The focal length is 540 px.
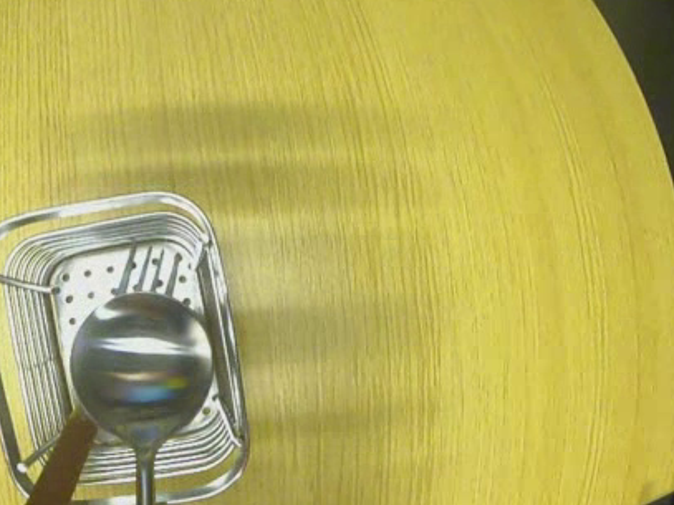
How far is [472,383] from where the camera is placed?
0.269 meters

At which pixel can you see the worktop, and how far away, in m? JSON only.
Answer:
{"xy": [373, 207], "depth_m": 0.271}

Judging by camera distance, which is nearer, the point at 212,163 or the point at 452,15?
the point at 212,163

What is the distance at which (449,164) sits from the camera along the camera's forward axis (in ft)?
0.936

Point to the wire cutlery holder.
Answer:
(9, 356)

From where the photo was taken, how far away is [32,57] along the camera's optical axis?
0.810ft

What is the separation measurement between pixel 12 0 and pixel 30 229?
0.558ft

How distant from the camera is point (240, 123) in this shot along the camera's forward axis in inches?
10.39

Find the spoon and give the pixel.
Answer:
(141, 370)

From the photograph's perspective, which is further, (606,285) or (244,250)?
(606,285)

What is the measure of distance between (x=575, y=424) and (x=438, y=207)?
0.523 ft

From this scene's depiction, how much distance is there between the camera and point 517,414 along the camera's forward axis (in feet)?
0.893

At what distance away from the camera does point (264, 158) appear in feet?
0.864

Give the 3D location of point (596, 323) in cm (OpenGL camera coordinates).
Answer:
(15.7, -3.9, -29.3)

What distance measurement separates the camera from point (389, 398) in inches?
10.12

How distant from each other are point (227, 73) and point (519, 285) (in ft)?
0.642

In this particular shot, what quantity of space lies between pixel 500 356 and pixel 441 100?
0.157 metres

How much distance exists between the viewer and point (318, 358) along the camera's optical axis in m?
0.252

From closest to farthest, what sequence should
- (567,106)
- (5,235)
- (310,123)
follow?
(5,235) < (310,123) < (567,106)

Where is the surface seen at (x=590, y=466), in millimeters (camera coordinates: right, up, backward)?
(165, -132, -281)
